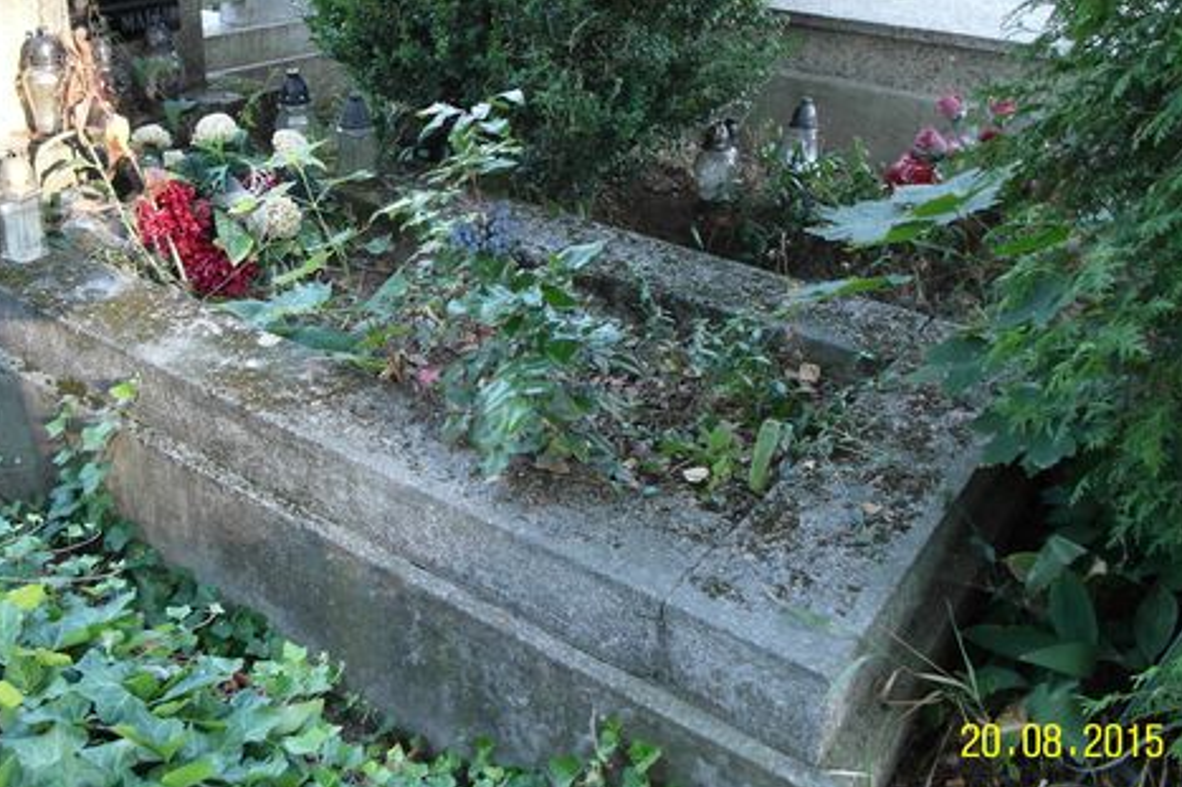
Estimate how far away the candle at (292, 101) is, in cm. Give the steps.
Opposite edges: (295, 67), (295, 131)
Physical size ≈ 17.0 cm
Size in pixels = 131 − 67 = 64 px
Focal length ≈ 1120 px
Depth = focal length × physical size ÷ size in pixels = 1120 × 17.0 ÷ 64 = 297.5 cm
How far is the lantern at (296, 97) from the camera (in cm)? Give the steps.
Opposite edges: (294, 66), (294, 130)
Physical size ≈ 17.1 cm
Size in pixels = 130 − 66 = 64 px
Depth = focal length × physical size ÷ size in pixels = 1120 × 17.1 ÷ 64 = 299.2 cm
